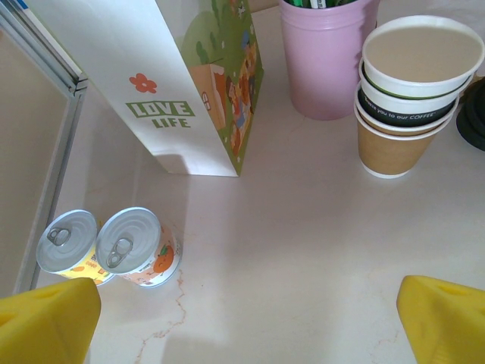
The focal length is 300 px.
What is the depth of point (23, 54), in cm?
56.0
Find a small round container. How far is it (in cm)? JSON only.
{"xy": [66, 246], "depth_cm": 32.8}
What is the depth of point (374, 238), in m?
0.318
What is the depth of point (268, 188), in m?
0.380
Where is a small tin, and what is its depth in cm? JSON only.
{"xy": [139, 249], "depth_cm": 30.7}
